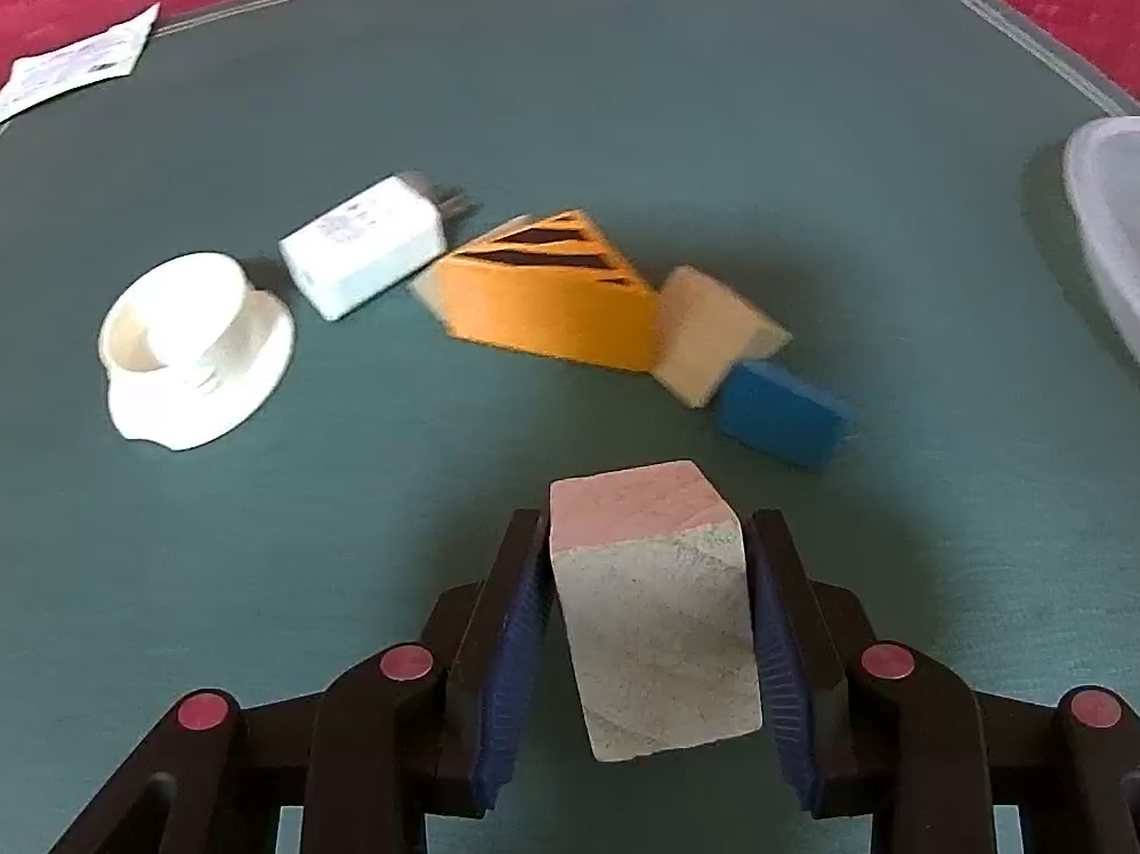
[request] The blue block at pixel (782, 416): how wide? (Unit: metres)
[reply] 0.031 metres.
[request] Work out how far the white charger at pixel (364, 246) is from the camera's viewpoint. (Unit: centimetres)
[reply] 19.2 centimetres.
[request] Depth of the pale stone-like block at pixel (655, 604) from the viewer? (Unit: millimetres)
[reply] 107 millimetres.
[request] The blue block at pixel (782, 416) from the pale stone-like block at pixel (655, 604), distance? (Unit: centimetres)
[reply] 6.9 centimetres.
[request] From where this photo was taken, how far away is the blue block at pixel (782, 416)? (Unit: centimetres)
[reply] 16.4 centimetres.
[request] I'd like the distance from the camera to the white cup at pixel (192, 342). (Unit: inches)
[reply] 6.5 inches.
